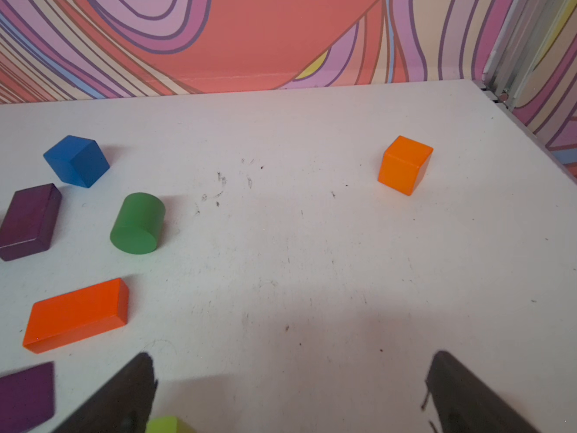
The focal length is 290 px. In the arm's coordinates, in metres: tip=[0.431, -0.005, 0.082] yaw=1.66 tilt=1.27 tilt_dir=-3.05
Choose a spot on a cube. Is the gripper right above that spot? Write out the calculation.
Cube: at (76, 160)
Going straight down, the gripper lands at: (292, 425)
Gap right in the picture ~ -0.185 m
Gap up in the picture ~ 0.168 m
Picture right, in the arm's axes = (cos(yaw), sin(yaw)) = (cos(1.66), sin(1.66)) = (-0.089, 0.996)
Picture up, in the arm's axes = (-sin(yaw), cos(yaw)) = (-0.996, -0.089)
Move = gap right * picture right + gap up * picture up = -0.185 * (-0.089, 0.996) + 0.168 * (-0.996, -0.089) = (-0.151, -0.199) m
Goal = tip + move = (0.431, -0.005) + (-0.151, -0.199) = (0.280, -0.204) m
Length of the move = sqrt((-0.151)**2 + (-0.199)**2) = 0.250 m
Lined up (within 0.02 m)? 0.250 >= 0.02, so no
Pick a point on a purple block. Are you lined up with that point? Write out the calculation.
Purple block: at (24, 236)
Going straight down, the gripper lands at: (292, 425)
Gap right in the picture ~ -0.195 m
Gap up in the picture ~ 0.102 m
Picture right, in the arm's axes = (cos(yaw), sin(yaw)) = (cos(1.66), sin(1.66)) = (-0.089, 0.996)
Picture up, in the arm's axes = (-sin(yaw), cos(yaw)) = (-0.996, -0.089)
Move = gap right * picture right + gap up * picture up = -0.195 * (-0.089, 0.996) + 0.102 * (-0.996, -0.089) = (-0.084, -0.203) m
Goal = tip + move = (0.431, -0.005) + (-0.084, -0.203) = (0.347, -0.208) m
Length of the move = sqrt((-0.084)**2 + (-0.203)**2) = 0.220 m
Lined up (within 0.02 m)? 0.220 >= 0.02, so no
